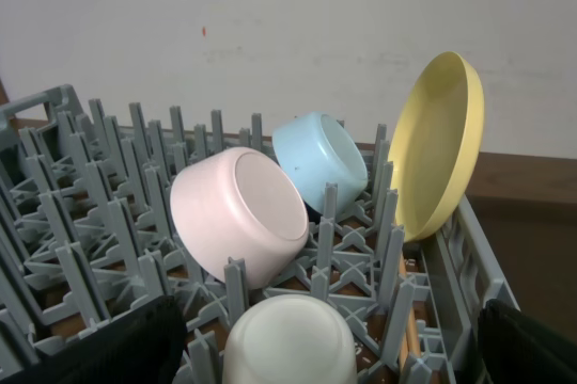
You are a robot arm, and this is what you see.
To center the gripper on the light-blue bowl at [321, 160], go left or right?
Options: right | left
left
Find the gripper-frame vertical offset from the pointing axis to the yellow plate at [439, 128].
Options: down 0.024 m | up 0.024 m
down 0.024 m
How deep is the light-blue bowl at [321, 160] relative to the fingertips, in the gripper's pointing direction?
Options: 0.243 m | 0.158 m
0.243 m
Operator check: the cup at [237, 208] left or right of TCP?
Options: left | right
left
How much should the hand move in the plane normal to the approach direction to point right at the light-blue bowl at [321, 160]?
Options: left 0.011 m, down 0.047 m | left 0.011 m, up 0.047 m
left 0.011 m, down 0.047 m
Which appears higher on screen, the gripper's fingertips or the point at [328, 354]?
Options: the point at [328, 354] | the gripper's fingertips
the gripper's fingertips
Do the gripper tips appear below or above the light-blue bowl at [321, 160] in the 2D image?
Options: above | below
below
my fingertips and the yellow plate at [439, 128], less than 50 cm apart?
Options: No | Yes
Yes
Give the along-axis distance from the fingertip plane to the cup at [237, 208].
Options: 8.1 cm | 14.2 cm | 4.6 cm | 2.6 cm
14.2 cm
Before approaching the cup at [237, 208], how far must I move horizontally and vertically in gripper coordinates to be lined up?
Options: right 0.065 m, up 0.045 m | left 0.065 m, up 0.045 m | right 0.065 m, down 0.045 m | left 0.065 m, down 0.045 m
left 0.065 m, down 0.045 m
